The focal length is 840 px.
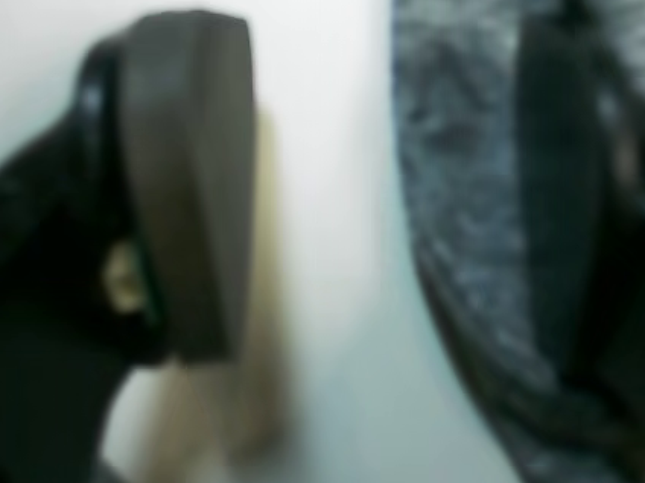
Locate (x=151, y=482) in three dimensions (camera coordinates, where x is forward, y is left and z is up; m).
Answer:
(0.120, 0.023, -0.032)

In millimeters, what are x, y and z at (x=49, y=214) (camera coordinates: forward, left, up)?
(82, 26, 3)

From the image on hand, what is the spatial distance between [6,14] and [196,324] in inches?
2.55

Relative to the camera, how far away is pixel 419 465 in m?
0.117

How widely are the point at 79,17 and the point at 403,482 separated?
0.266 feet

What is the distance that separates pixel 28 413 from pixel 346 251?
5.1cm

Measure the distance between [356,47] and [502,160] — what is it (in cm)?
2.8

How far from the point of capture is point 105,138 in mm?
82

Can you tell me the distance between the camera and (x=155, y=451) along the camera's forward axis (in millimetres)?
121

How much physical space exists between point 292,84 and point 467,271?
37 mm

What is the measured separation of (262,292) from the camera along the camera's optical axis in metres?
0.120

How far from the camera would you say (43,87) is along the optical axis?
0.406 feet

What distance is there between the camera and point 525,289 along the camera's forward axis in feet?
0.350

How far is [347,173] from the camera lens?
120mm

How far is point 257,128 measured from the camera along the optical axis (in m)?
0.120

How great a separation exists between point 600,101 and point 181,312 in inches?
1.89

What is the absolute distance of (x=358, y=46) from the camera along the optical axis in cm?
12.0

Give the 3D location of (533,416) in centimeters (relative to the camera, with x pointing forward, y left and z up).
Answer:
(10.9, -2.7, -2.2)
